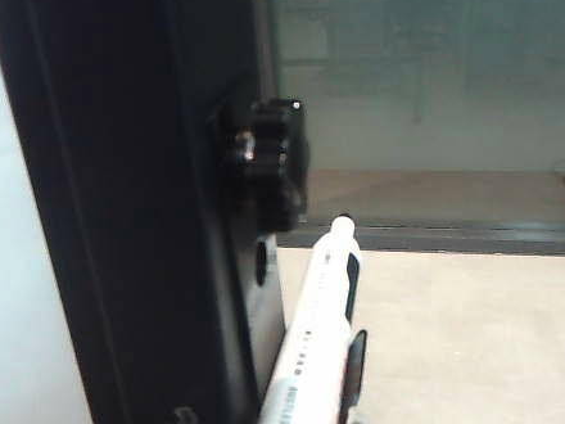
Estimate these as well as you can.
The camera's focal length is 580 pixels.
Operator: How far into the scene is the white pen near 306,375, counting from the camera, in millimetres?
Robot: 110
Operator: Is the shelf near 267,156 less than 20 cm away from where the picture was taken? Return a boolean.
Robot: True
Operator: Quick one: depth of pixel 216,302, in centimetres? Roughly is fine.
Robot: 10
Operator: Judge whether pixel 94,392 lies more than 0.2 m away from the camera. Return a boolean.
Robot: False
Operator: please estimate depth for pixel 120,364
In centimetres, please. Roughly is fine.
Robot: 10
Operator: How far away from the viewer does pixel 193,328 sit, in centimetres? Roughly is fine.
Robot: 10
